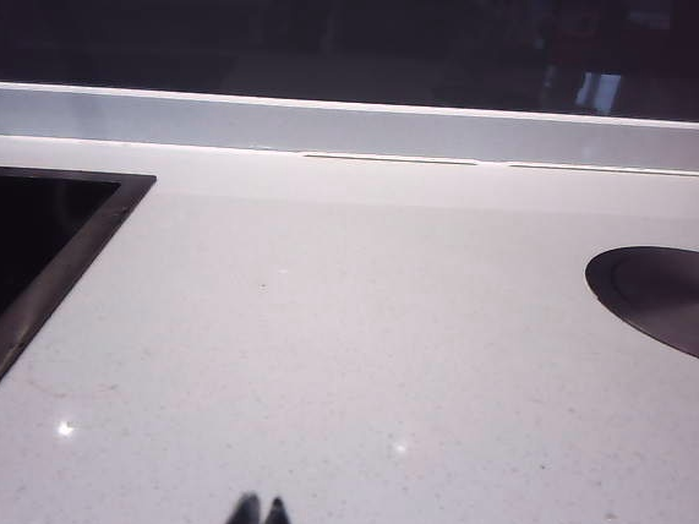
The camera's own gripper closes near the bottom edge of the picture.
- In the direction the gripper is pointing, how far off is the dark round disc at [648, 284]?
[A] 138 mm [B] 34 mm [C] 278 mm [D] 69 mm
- C
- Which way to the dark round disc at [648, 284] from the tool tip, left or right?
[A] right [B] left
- A
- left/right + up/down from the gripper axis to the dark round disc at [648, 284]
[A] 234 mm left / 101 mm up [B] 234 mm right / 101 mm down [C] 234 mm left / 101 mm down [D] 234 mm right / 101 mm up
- B
